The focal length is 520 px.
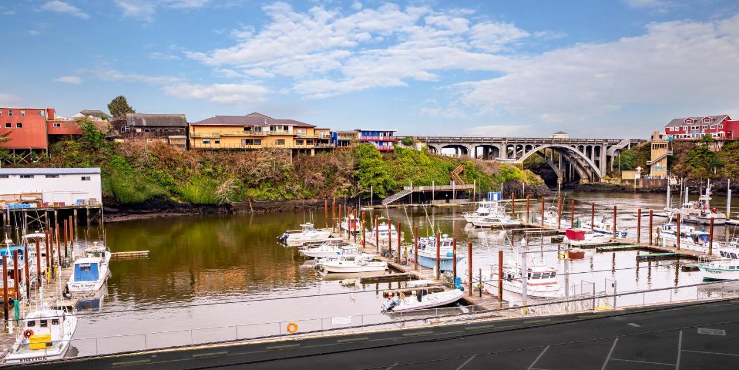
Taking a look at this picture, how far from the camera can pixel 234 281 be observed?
1651 inches

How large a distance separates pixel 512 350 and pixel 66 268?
38643 mm

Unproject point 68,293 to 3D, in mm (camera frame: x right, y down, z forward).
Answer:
(-21535, 7799, 37062)

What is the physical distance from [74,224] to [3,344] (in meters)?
52.1

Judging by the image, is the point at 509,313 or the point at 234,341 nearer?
the point at 234,341

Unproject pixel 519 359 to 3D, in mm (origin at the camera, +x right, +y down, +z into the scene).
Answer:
(5866, 6816, 20250)

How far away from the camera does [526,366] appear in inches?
769

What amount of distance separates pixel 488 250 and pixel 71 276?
121 ft

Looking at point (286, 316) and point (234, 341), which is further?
point (286, 316)

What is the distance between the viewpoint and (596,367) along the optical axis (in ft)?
63.4

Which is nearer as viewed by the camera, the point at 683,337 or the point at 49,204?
the point at 683,337

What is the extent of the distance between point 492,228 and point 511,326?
157 feet

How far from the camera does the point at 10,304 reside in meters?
32.6

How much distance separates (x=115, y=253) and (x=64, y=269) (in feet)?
26.6

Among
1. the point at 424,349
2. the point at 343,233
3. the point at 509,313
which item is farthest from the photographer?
the point at 343,233

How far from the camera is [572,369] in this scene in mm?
19078

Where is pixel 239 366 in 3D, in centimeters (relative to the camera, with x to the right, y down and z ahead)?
(-514, 715, 2042)

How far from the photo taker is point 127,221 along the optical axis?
3054 inches

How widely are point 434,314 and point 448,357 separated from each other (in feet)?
32.2

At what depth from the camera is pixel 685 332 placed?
75.5ft

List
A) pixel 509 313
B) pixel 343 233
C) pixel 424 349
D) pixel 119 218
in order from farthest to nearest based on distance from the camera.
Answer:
pixel 119 218, pixel 343 233, pixel 509 313, pixel 424 349

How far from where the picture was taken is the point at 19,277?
3491cm

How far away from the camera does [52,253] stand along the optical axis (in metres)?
42.4
